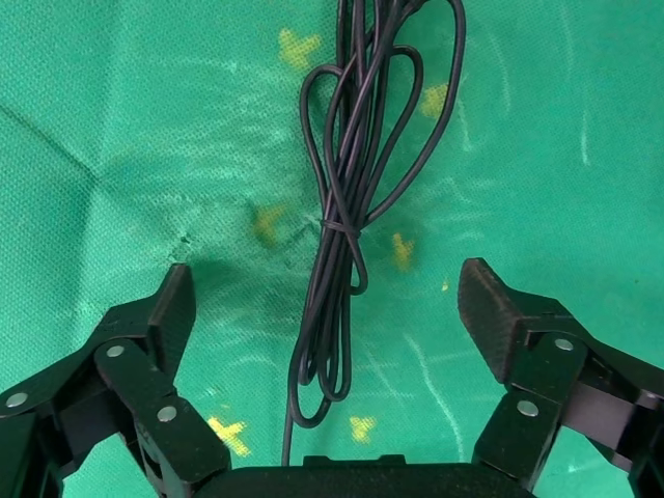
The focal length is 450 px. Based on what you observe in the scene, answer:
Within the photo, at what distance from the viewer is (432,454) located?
231mm

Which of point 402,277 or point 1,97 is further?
point 402,277

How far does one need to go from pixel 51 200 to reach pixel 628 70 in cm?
25.1

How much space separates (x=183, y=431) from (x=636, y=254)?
24.7 centimetres

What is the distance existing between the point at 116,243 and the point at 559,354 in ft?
0.479

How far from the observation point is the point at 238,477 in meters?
0.067

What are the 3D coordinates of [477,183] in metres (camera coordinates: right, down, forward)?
(0.064, -0.029, 0.205)

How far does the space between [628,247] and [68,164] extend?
0.851 ft

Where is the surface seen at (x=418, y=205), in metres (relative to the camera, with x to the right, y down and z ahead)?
(0.037, -0.019, 0.199)

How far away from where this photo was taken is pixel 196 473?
0.229 ft

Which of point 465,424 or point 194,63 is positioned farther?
point 465,424

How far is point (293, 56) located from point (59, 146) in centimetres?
9.0

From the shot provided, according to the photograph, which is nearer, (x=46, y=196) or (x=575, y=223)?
(x=46, y=196)

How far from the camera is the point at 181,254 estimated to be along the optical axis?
172 mm

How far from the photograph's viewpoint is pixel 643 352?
26.1 centimetres

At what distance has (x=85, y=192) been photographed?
15.6cm

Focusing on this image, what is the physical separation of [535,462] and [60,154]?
164 mm

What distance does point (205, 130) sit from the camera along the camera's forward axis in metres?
0.165

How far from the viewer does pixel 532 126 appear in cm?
20.7

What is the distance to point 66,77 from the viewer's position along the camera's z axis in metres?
0.147

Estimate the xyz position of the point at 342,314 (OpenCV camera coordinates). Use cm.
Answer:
(0.4, 2.6, 18.1)
